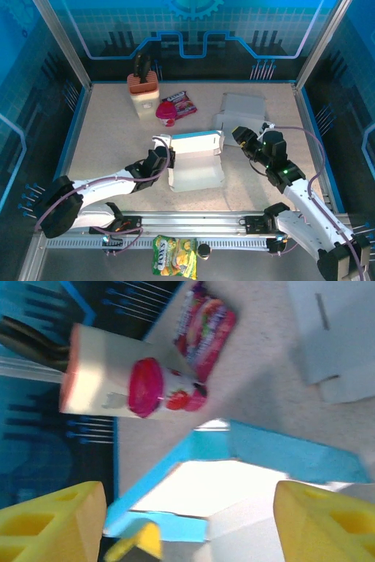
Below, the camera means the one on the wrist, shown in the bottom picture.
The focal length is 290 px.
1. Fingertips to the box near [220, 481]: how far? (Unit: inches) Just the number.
8.4
